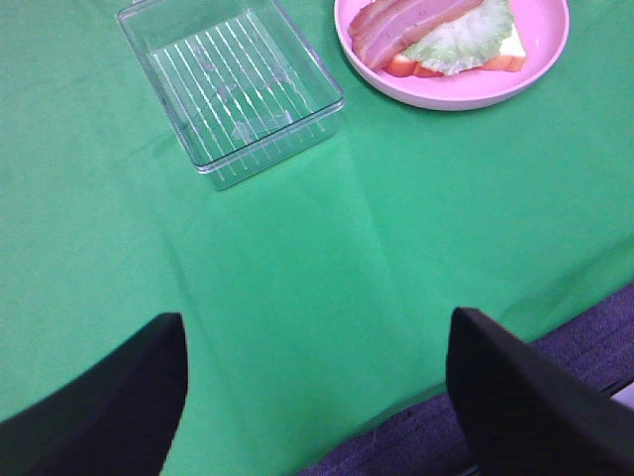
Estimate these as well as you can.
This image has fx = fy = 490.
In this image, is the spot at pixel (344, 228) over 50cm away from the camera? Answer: No.
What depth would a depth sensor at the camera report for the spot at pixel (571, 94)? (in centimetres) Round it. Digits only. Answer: 44
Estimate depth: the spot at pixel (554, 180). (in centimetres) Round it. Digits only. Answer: 41
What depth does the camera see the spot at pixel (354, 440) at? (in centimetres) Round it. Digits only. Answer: 34
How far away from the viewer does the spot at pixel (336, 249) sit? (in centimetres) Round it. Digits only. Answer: 39
